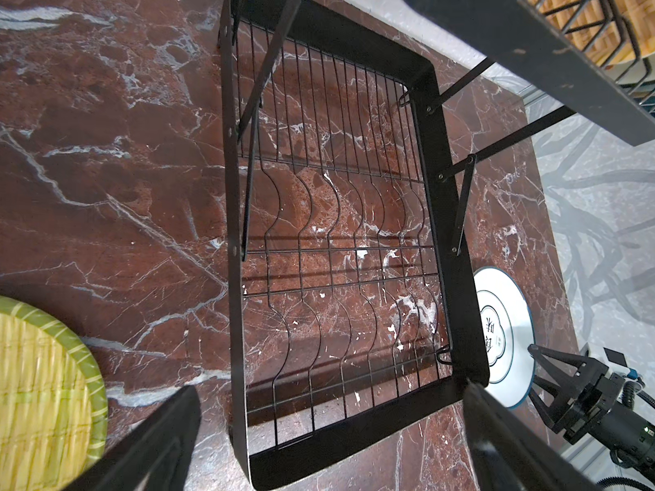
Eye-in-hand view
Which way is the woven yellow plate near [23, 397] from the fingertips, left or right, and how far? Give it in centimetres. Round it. It's 20 cm to the left.
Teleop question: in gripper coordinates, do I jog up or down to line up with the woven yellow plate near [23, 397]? Go down.
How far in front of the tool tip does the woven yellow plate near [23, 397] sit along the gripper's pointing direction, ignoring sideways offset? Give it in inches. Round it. 2 in along the approach axis.
